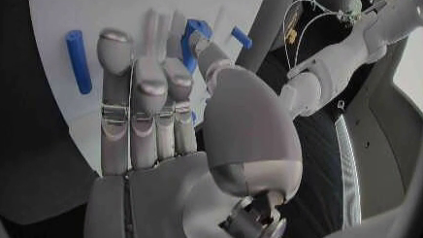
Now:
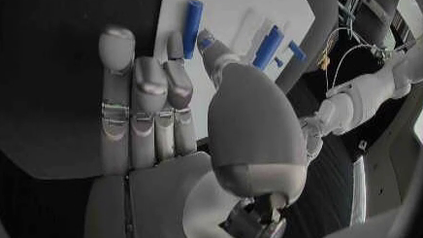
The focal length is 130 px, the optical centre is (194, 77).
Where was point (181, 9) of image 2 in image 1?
[61, 47]
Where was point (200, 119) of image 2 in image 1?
hidden
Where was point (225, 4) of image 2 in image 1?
[110, 20]
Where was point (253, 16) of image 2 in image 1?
[159, 17]
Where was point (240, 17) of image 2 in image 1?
[138, 26]
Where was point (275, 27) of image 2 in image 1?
[195, 22]
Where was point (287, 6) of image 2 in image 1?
out of view
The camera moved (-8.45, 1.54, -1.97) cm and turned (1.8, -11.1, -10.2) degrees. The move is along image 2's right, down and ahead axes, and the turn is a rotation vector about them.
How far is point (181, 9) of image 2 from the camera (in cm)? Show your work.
Same point in image 1: (61, 47)
Lens distortion: too large to triangulate
Depth by eye ≈ 12.0 cm
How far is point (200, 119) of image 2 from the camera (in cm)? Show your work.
Same point in image 1: hidden, so can't triangulate
Depth by eye ≈ 28.4 cm
